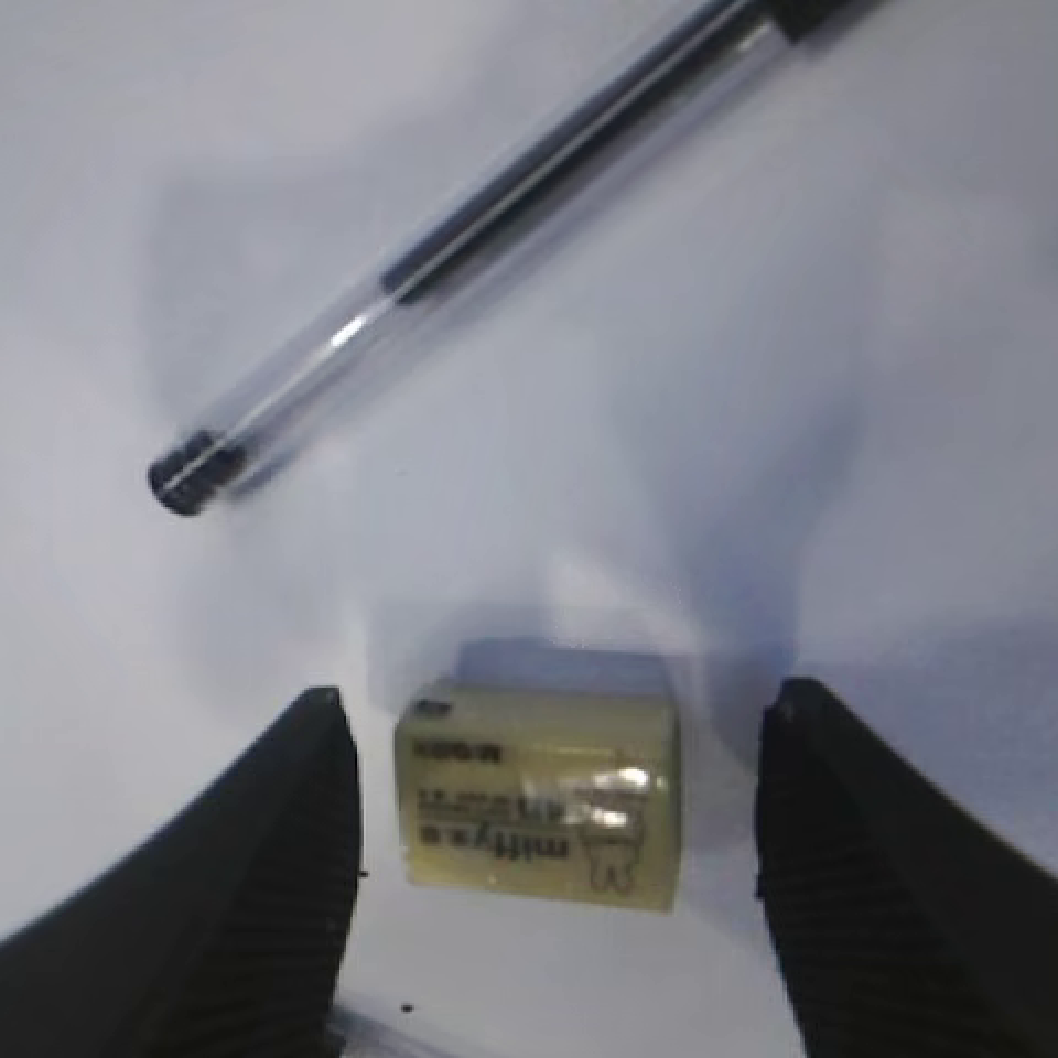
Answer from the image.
Operator: distance from camera to the yellow eraser?
Robot: About 0.121 m from the camera.
Operator: Determine whether the yellow eraser is narrower than 0.01 m.
Robot: No.
Operator: Longest visible extent of the yellow eraser?
Robot: It comes to about 0.032 m.
